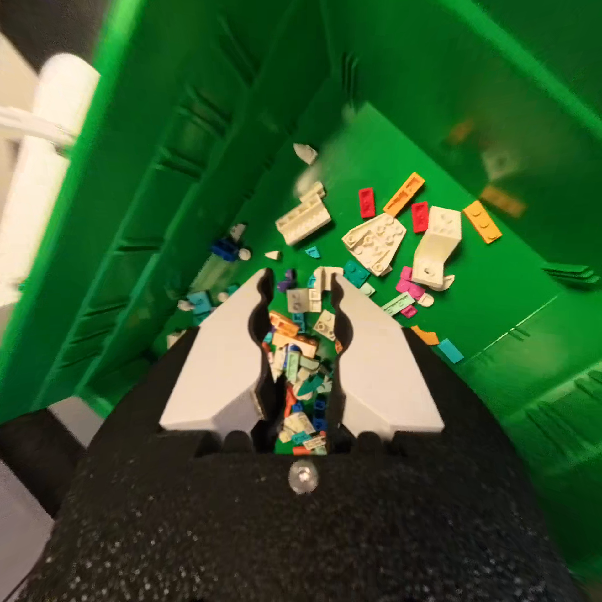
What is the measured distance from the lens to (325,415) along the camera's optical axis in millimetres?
192

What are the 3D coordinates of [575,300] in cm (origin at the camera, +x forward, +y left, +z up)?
(13.6, -14.8, 0.0)

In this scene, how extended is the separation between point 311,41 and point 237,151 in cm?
5.9

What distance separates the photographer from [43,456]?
163.1 centimetres

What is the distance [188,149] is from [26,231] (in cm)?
22.6

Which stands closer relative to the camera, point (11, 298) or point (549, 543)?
point (549, 543)

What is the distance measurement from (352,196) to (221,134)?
81mm

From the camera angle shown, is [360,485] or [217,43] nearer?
[360,485]

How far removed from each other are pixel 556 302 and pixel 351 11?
0.579ft

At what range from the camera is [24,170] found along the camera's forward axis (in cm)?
20.8

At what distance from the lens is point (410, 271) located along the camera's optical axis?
15.7cm

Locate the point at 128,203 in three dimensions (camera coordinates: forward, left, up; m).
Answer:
(0.108, 0.074, 0.042)

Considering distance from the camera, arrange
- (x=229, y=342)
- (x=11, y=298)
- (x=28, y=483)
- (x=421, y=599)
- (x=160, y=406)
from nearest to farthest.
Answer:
(x=421, y=599) → (x=160, y=406) → (x=229, y=342) → (x=11, y=298) → (x=28, y=483)

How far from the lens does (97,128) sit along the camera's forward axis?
0.264 feet

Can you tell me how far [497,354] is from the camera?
0.498 ft

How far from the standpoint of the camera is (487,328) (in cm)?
15.9

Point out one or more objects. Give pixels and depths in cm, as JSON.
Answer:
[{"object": "loose bricks", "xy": [374, 241], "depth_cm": 15.8}]

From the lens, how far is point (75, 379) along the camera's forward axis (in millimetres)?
176
